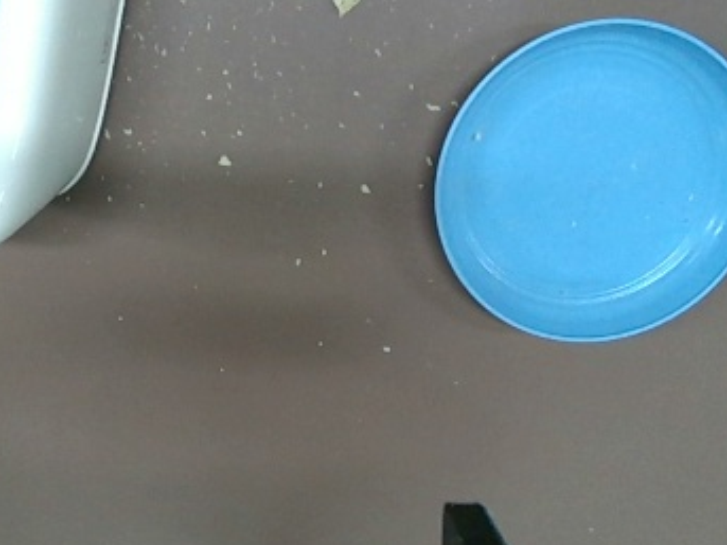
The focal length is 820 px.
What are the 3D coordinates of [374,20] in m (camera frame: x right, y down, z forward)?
(0.006, -0.150, 0.482)

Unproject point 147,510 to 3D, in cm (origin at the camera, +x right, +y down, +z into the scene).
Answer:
(-15.3, 16.7, 57.7)

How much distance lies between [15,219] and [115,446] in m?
0.252

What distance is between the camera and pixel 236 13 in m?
0.471

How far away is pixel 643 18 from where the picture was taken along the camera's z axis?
501mm

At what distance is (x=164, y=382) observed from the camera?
1.789 ft

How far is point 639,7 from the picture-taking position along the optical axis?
1.636 ft

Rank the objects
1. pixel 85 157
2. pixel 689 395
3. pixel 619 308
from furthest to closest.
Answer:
pixel 689 395
pixel 619 308
pixel 85 157

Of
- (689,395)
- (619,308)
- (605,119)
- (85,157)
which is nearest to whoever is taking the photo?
(85,157)

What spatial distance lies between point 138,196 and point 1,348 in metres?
0.143

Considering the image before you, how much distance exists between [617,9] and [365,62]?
0.498ft

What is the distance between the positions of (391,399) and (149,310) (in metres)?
0.173

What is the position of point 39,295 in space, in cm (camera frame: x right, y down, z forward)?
(-21.1, 1.6, 51.5)

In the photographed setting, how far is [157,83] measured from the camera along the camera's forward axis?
479 millimetres

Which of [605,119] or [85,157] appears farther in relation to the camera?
[605,119]

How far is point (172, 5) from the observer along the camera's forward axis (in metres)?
0.465

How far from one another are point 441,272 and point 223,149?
0.161 m

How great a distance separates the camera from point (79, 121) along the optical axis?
407mm

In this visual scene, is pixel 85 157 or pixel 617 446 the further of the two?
pixel 617 446

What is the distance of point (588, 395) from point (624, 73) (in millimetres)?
216

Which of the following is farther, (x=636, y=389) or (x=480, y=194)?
(x=636, y=389)

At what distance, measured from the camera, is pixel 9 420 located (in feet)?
1.779

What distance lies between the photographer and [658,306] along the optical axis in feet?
1.798
